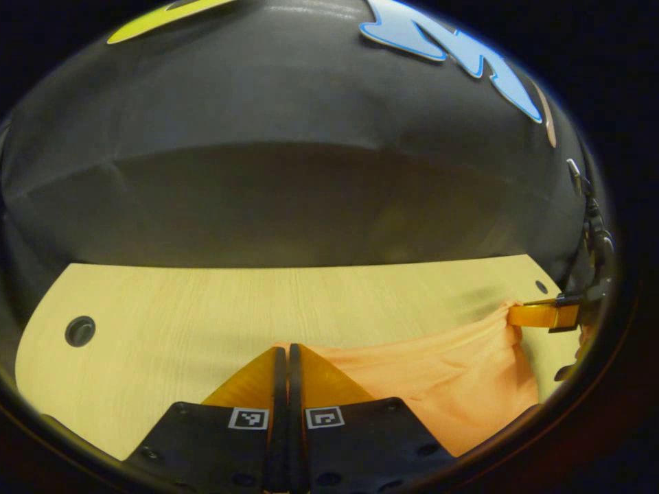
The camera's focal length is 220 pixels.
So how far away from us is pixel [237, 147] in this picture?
19.5 cm.
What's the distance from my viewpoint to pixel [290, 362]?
10.9 cm.
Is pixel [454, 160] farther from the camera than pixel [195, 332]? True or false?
True.
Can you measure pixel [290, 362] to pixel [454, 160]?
34.5 cm.
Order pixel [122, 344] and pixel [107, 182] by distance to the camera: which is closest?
Pixel [122, 344].
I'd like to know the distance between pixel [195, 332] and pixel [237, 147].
23.6 cm.
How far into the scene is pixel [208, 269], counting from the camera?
28.5 cm.
